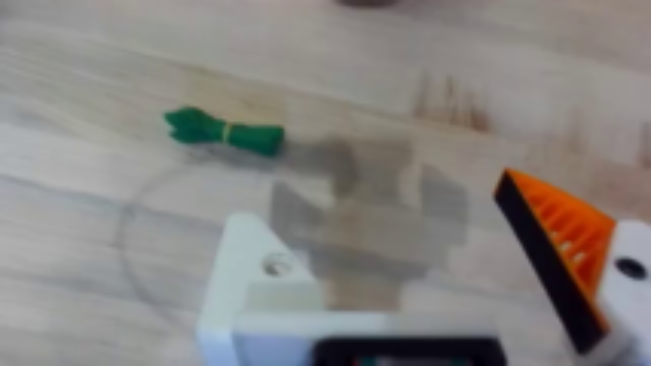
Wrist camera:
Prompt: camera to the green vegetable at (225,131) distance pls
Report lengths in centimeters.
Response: 34.6

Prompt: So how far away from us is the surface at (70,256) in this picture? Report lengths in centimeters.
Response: 33.7

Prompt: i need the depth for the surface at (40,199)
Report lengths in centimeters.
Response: 34.1

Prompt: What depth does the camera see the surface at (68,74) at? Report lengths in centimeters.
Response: 35.4

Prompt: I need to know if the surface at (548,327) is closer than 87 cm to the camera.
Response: Yes

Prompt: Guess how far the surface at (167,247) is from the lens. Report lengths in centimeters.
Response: 34.1

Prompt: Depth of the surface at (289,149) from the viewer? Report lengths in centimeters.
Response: 35.4

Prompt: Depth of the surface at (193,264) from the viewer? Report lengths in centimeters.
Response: 34.1

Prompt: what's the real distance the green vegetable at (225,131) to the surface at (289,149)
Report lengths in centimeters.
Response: 6.2

